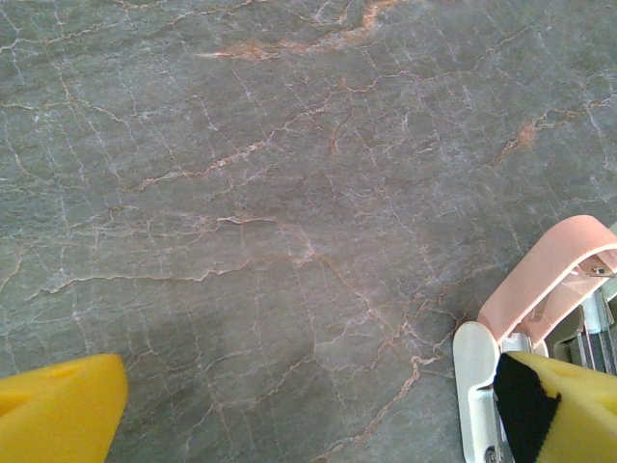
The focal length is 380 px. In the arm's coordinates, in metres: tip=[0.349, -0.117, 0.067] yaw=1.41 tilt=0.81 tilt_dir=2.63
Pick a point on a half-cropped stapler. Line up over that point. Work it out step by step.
Half-cropped stapler: pixel (545, 285)
Going straight down, the gripper lands at: (261, 365)
Error right in the picture: about 0.087 m
Error up in the picture: about 0.025 m
Picture right, in the arm's axes = (cos(yaw), sin(yaw)) = (cos(1.41), sin(1.41)) = (0.160, 0.987)
Picture up, in the arm's axes = (-sin(yaw), cos(yaw)) = (-0.987, 0.160)
Move = error right * picture right + error up * picture up = 0.087 * (0.160, 0.987) + 0.025 * (-0.987, 0.160) = (-0.011, 0.090) m
Goal = tip + move = (0.349, -0.117) + (-0.011, 0.090) = (0.338, -0.027) m
Length of the move = sqrt((-0.011)^2 + 0.090^2) = 0.091 m
Lined up before the move (within 0.02 m)? 0.091 >= 0.02, so no
